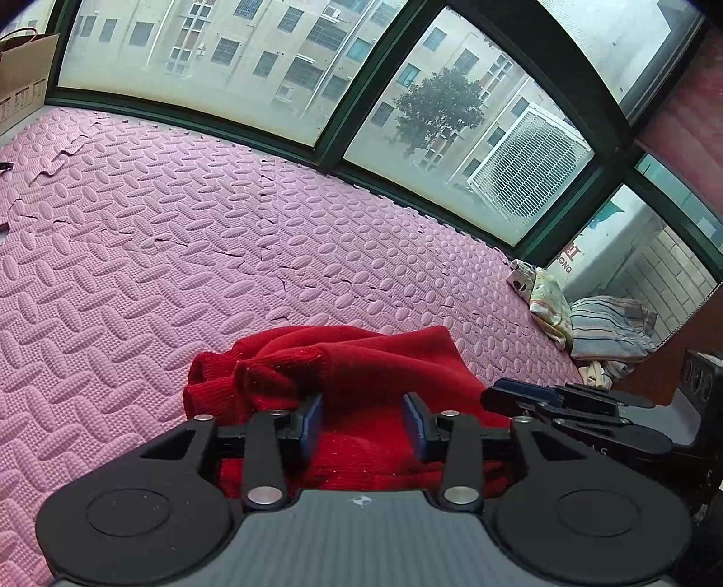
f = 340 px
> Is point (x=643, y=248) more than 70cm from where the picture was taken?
Yes.
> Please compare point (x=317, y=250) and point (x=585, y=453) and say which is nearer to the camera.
point (x=585, y=453)
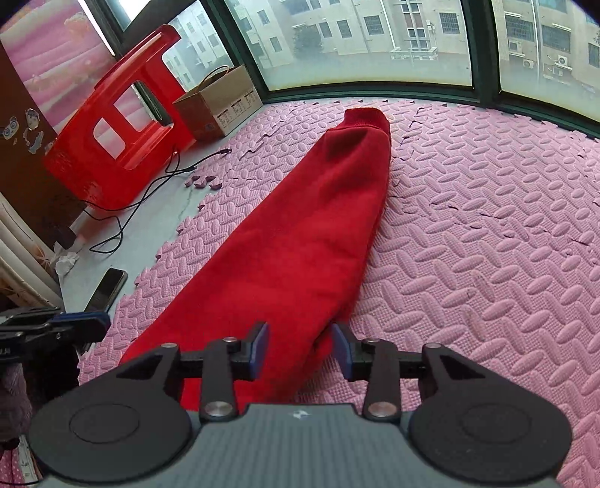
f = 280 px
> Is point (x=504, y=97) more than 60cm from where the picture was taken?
No.
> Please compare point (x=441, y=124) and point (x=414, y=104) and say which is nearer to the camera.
point (x=441, y=124)
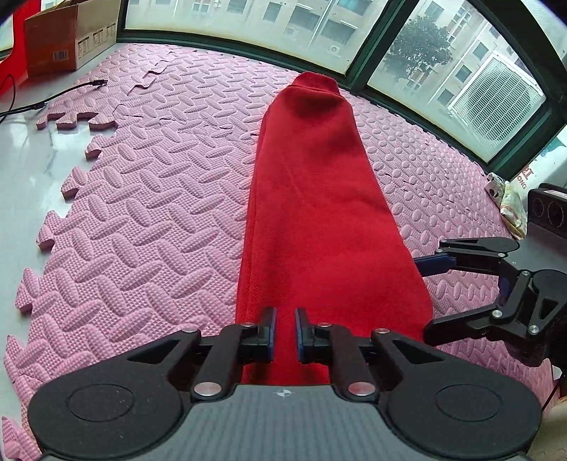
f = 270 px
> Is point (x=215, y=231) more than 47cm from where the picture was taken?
No.
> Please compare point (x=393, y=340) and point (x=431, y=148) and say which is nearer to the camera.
point (x=393, y=340)
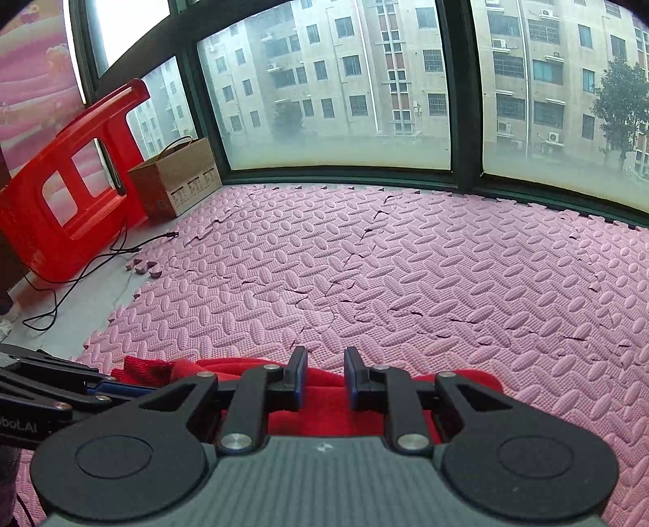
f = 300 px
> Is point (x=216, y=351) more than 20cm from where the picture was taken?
Yes.
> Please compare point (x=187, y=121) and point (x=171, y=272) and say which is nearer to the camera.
point (x=171, y=272)
